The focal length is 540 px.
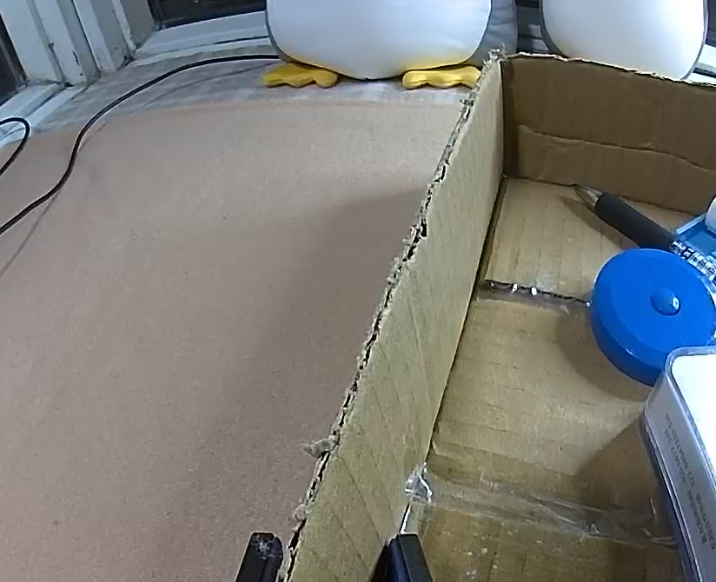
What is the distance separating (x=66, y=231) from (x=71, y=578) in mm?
204

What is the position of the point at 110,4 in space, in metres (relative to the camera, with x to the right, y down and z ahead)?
(-0.253, -0.325, 0.477)

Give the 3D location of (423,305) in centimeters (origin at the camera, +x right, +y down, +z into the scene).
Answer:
(1.5, 0.3, 12.6)

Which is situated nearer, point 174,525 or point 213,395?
point 174,525

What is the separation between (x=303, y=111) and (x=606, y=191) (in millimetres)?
192

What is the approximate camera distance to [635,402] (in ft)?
0.49

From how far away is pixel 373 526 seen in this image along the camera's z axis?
101 mm

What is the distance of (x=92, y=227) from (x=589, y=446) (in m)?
0.26

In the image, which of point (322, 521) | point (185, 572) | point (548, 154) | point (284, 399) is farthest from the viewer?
point (548, 154)

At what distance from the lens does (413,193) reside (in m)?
0.25

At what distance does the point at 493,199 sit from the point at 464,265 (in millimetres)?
62

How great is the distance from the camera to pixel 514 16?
1.126 feet

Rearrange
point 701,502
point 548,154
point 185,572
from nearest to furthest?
point 701,502, point 185,572, point 548,154

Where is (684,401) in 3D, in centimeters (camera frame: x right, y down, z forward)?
(8.4, 2.4, 11.7)

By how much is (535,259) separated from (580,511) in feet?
0.33

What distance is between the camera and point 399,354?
109mm

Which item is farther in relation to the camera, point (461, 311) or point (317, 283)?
point (317, 283)

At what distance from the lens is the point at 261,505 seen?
142 mm

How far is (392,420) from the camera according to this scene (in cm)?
10.8

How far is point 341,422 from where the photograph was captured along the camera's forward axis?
8.4 centimetres

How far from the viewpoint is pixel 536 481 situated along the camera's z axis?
134mm

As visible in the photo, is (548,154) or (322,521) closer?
(322,521)

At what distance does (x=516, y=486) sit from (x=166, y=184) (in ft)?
0.80
